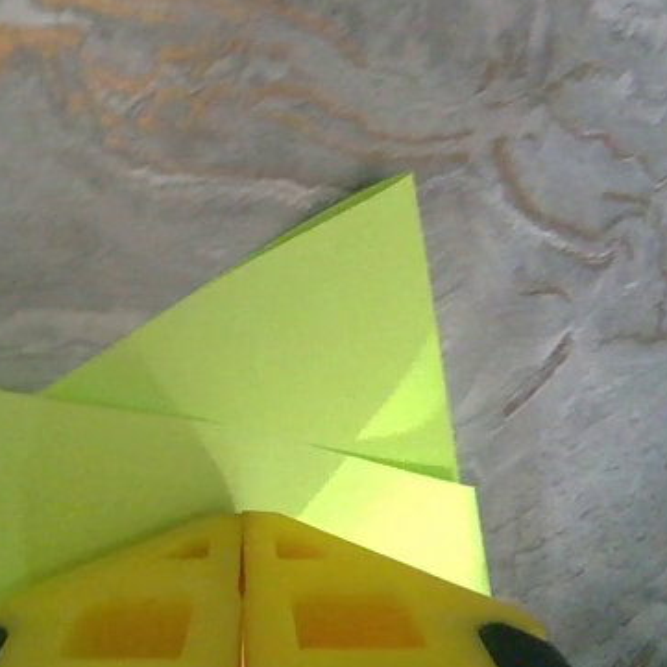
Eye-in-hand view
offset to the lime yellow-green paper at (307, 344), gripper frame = Right by 9 mm; up by 24 mm; forward by 12 mm
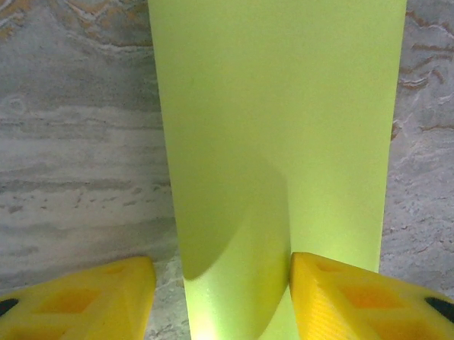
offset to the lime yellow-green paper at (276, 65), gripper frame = Right by 16 mm; up by 59 mm; forward by 19 mm
